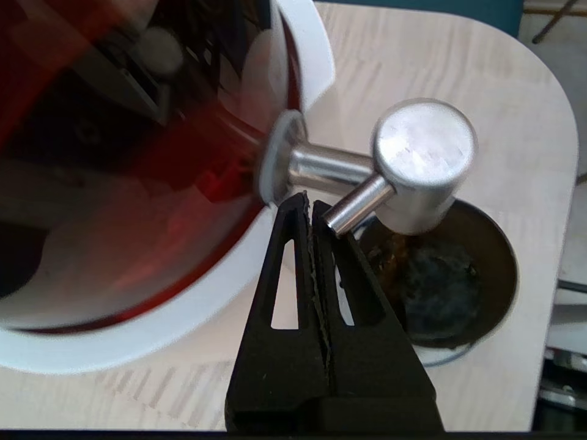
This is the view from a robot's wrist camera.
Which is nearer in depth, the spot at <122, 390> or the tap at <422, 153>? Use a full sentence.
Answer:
When the spot at <122, 390> and the tap at <422, 153> are compared by distance to the camera, the closer is the tap at <422, 153>.
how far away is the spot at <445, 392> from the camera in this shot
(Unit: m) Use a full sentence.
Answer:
From where the picture was taken, the spot at <445, 392> is about 0.33 m away.
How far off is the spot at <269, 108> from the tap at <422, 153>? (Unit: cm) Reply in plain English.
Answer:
Straight-line distance, the tap at <422, 153> to the spot at <269, 108>: 5 cm.
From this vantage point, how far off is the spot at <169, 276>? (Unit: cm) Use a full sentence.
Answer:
The distance between the lens and the spot at <169, 276> is 13 cm.
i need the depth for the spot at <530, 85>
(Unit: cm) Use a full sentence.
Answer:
From the lens, the spot at <530, 85> is about 39 cm away.
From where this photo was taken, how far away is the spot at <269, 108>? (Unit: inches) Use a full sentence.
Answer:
From where the picture was taken, the spot at <269, 108> is about 5 in away.
